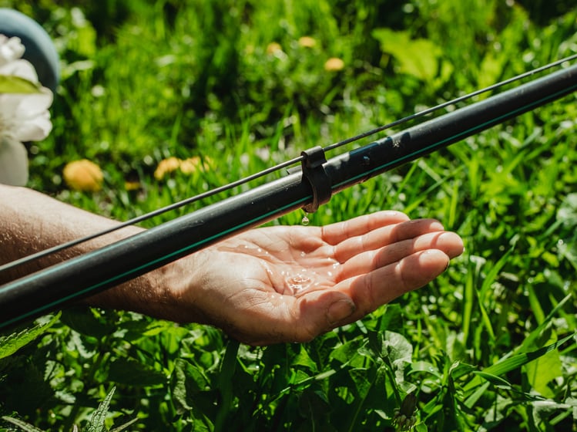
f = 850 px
[request] How far does the camera sit from the black plastic clip, in m? No need to be exact. Format: JSON
[reply] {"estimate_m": 0.45}
[request] I'm wondering how far the yellow dandelion flower at 83,175 is from the black plastic clip at 316,177. Answer in m. No need to be exact. Format: JSON
[reply] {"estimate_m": 0.34}
[request] What's the camera depth reading for the yellow dandelion flower at 83,175, in m? No need to be exact. Format: JSON
[reply] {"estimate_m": 0.73}
